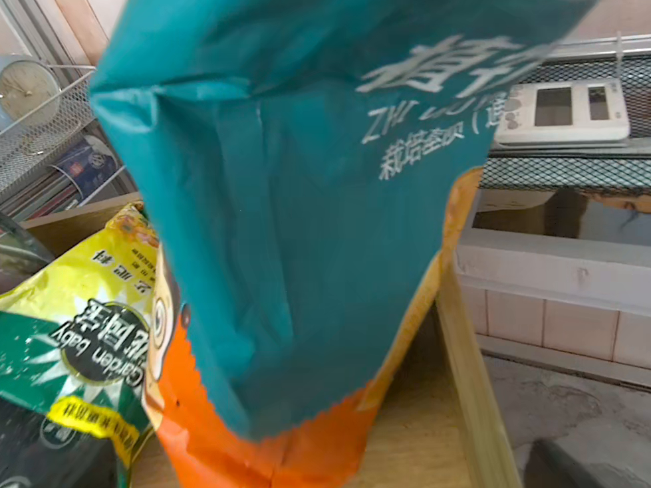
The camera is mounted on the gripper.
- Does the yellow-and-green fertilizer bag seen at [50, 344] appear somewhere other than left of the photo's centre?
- no
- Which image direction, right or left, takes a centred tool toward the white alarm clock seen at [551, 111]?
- right
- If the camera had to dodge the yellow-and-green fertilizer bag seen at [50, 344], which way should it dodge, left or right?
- right
